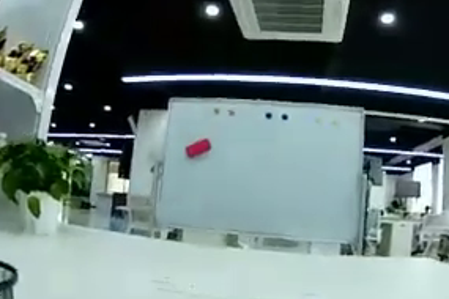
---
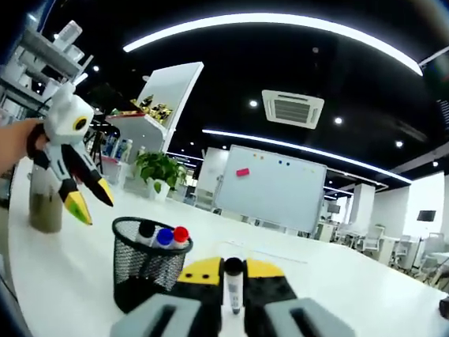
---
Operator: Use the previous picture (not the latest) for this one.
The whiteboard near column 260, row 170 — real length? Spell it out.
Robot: Three feet.
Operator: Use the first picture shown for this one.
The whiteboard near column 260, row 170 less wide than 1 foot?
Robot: No.
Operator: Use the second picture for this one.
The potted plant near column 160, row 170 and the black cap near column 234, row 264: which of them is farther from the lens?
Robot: The potted plant.
